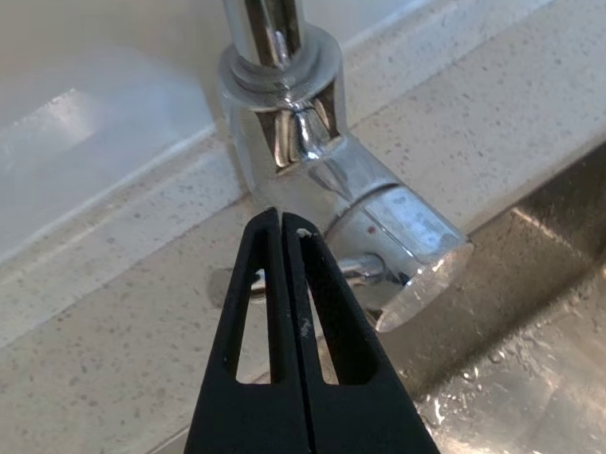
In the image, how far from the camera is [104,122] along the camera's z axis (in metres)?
0.215

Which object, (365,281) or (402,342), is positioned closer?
(365,281)

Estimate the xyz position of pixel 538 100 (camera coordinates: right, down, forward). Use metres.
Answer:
(0.123, -0.067, 0.294)

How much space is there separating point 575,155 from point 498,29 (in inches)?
3.54

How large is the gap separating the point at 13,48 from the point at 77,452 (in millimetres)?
173

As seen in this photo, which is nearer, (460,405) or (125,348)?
(125,348)

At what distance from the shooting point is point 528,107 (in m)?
0.292

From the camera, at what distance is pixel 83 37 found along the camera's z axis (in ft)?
0.610

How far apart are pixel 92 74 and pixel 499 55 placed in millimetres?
228

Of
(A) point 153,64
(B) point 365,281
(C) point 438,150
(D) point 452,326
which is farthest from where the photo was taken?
(D) point 452,326

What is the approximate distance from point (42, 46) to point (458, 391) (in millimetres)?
381

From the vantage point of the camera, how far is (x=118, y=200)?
243mm

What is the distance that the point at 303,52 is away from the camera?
17.4cm

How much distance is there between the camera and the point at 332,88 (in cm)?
17.9

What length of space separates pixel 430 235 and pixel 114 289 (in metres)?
0.170

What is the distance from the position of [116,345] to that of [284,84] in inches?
6.10

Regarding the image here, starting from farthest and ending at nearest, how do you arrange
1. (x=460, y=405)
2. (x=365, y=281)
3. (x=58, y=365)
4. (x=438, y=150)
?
(x=460, y=405), (x=438, y=150), (x=58, y=365), (x=365, y=281)

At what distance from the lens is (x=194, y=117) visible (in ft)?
0.799

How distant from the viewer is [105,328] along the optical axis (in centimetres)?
25.2

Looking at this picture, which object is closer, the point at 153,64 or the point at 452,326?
the point at 153,64

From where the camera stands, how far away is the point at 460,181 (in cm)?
27.3

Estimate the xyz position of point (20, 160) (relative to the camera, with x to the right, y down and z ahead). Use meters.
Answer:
(-0.115, -0.027, 0.201)

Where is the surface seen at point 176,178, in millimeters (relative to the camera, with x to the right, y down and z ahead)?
(-62, -24, 251)
